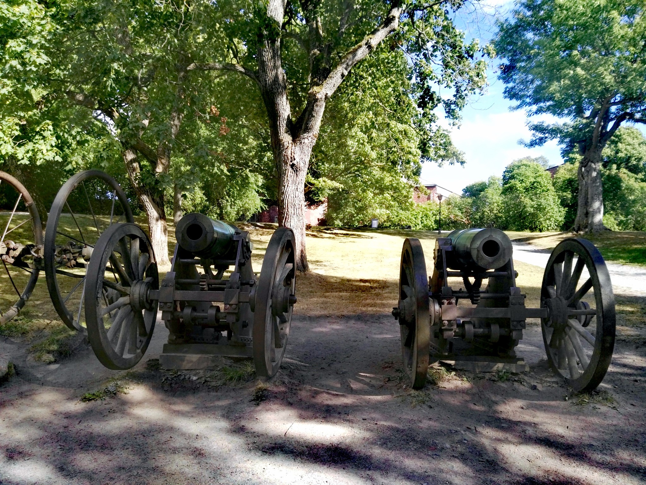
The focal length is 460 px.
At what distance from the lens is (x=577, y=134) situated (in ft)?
75.7

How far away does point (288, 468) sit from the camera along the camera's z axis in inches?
111

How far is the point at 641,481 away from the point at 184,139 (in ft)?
37.8

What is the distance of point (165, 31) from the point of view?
9.09 m

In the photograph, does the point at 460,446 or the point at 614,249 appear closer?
the point at 460,446

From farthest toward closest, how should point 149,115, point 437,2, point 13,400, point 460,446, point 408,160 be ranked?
point 408,160 > point 437,2 > point 149,115 > point 13,400 > point 460,446

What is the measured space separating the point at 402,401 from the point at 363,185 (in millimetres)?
17153

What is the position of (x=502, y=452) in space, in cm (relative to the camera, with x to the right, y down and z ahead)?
(118, 137, 304)

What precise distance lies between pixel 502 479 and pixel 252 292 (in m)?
2.38

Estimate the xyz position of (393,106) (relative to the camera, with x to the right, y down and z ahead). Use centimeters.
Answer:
(199, -380, 1304)

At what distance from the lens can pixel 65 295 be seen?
28.2 feet

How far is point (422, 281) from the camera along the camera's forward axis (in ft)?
11.8

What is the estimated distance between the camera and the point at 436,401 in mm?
3824

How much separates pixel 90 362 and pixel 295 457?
2948 millimetres

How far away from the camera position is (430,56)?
12234 mm

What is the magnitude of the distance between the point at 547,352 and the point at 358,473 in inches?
102

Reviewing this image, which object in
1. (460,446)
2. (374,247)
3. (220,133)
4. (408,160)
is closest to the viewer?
(460,446)

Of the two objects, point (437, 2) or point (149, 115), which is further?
point (437, 2)

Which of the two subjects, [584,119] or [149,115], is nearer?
[149,115]

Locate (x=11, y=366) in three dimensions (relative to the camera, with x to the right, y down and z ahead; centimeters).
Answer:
(-290, 115, 434)

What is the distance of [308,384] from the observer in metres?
4.30

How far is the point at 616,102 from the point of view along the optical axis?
2105 centimetres

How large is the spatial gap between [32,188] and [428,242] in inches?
634
